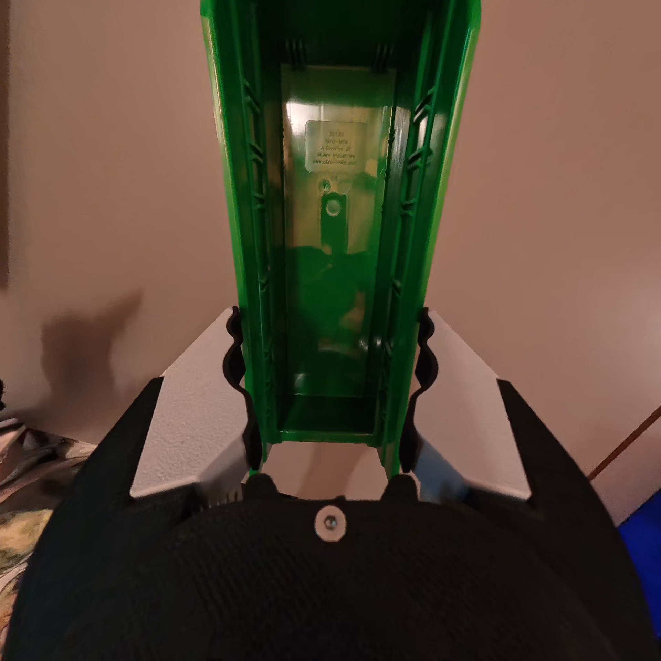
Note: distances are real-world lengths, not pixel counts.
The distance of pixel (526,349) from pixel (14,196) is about 51 centimetres.
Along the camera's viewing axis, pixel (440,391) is 8 centimetres out.
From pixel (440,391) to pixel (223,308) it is 25 centimetres.
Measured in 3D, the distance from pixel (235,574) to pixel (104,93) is 32 centimetres.
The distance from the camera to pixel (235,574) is 4 centimetres.
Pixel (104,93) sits 21 centimetres from the camera.
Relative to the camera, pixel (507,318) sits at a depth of 28 centimetres.
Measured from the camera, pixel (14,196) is 24 centimetres away.
